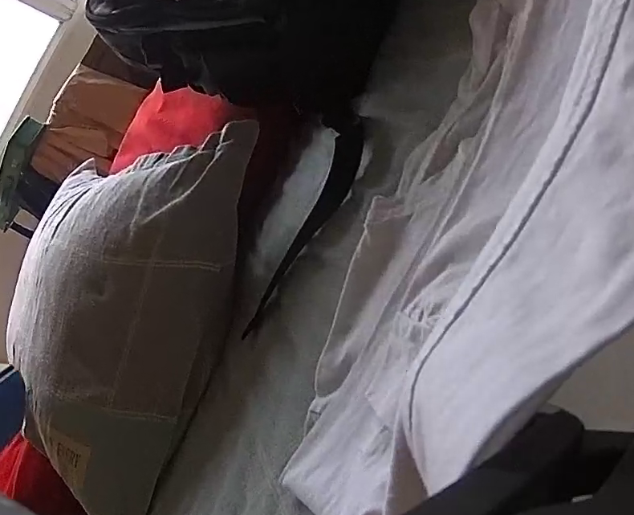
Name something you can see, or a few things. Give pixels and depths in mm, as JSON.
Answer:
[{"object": "grey-green bed cover", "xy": [226, 460], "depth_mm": 447}]

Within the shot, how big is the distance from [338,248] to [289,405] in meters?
0.122

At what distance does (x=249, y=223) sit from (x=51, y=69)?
1.931 metres

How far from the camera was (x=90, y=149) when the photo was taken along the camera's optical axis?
1.643 meters

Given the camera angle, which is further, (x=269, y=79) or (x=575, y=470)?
(x=269, y=79)

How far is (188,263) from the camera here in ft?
1.847

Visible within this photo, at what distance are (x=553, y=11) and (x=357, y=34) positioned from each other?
24.9 centimetres

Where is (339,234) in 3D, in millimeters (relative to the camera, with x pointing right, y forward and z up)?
(17, 456, 18)

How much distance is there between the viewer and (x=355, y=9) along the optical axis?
0.514m

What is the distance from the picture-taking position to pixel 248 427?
1.453ft

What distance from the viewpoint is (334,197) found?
482 millimetres

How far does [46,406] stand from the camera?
60.5 cm

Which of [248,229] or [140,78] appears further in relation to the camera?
[140,78]

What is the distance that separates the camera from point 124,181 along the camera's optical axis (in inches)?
26.10

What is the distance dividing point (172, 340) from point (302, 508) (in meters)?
0.275

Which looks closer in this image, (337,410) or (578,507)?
(578,507)

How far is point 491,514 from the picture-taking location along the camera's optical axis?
72mm

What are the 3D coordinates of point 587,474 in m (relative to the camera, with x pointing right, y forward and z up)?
(0.047, 0.090, -0.036)
